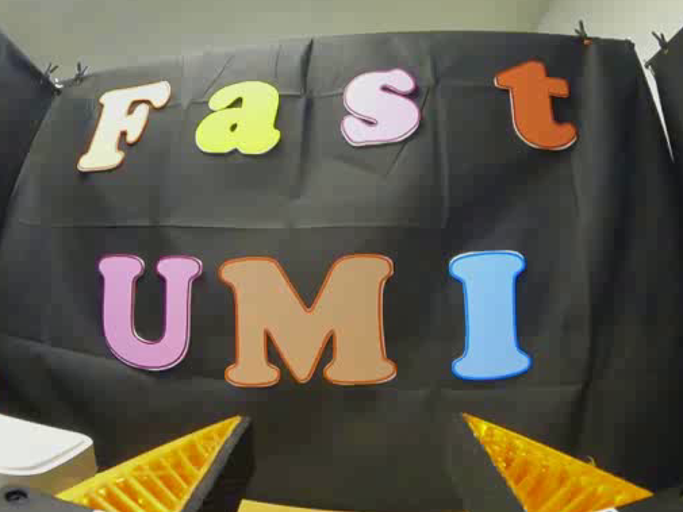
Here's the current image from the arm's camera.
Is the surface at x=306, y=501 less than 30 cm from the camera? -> no
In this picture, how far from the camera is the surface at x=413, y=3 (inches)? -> That's 97.9 in.
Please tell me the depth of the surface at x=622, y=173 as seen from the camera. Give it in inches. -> The surface at x=622, y=173 sits about 37.3 in away.
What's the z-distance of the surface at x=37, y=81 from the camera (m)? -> I'd estimate 1.238 m.
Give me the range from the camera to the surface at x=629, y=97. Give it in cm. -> 102.8 cm, roughly.
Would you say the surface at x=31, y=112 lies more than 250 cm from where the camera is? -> no
